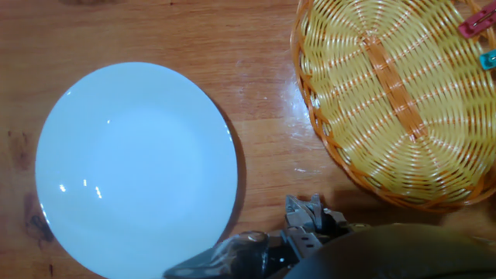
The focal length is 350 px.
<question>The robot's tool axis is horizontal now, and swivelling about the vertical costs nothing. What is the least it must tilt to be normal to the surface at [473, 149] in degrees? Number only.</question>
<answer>58</answer>
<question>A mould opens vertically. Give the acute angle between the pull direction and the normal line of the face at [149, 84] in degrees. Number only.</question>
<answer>31</answer>
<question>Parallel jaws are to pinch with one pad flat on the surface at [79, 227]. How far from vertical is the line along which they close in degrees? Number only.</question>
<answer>31</answer>
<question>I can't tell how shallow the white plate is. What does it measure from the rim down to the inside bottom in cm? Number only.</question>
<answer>3</answer>
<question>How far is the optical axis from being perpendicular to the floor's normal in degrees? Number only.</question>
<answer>77</answer>
